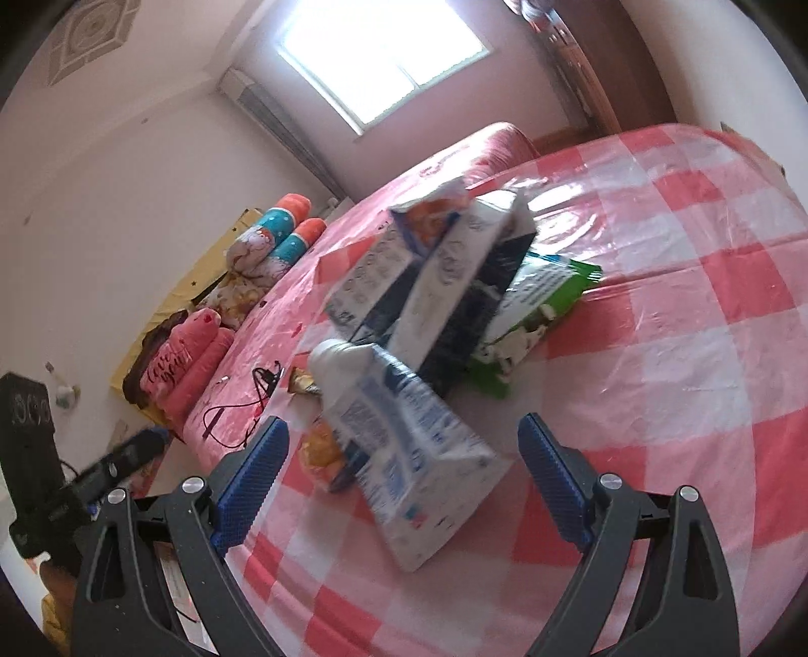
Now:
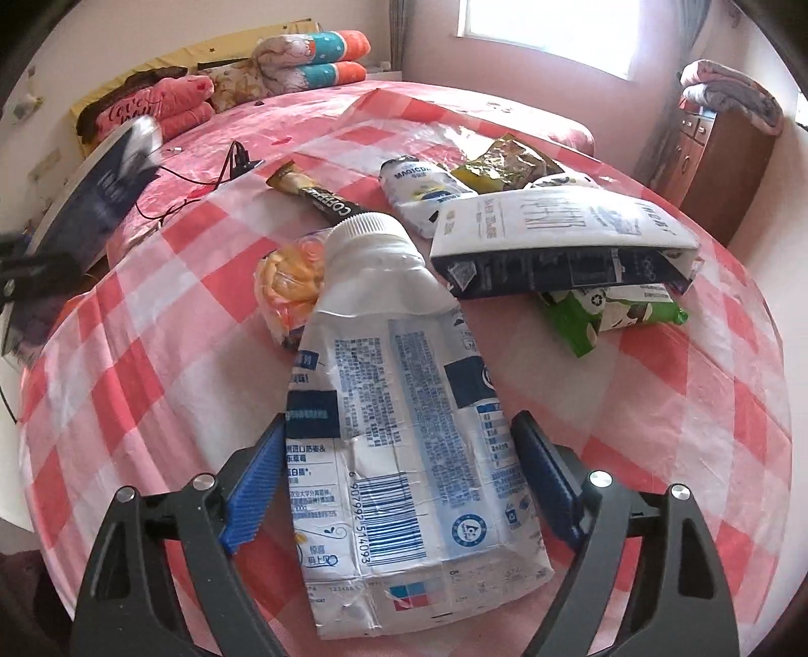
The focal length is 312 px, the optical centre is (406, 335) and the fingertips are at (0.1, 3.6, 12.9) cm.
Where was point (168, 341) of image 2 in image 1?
[276, 526]
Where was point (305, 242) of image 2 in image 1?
[316, 426]
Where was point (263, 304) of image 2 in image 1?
[313, 477]
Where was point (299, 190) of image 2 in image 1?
[305, 390]
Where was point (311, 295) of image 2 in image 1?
[332, 457]
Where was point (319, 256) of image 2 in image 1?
[327, 431]
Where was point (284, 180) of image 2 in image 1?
[295, 385]
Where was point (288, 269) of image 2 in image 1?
[314, 448]
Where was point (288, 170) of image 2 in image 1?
[295, 376]
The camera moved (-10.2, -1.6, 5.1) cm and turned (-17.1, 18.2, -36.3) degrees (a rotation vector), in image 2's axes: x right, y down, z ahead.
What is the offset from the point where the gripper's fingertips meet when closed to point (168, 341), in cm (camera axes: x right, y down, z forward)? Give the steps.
In image 1: (276, 526)
Lens distortion: too large to triangulate
Estimated depth ≈ 13.5 cm
Right of the camera ≈ -13.1 cm
Down from the camera ≈ 0.4 cm
From the fingertips = (right, down, depth) - fingertips = (-13.1, 0.4, 13.5) - (0.1, 3.6, 12.9) = (-13.2, -3.2, 0.6) cm
Between the fingers? no
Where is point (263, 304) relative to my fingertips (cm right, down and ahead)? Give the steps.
In image 1: (313, 477)
Lens distortion: too large to triangulate
Estimated depth ≈ 13.6 cm
Right of the camera ≈ -6.8 cm
Down from the camera ≈ -1.4 cm
From the fingertips = (right, down, depth) - fingertips = (-6.8, -1.4, 13.6) - (0.1, 3.6, 12.9) = (-6.9, -5.0, 0.7) cm
Between the fingers? no
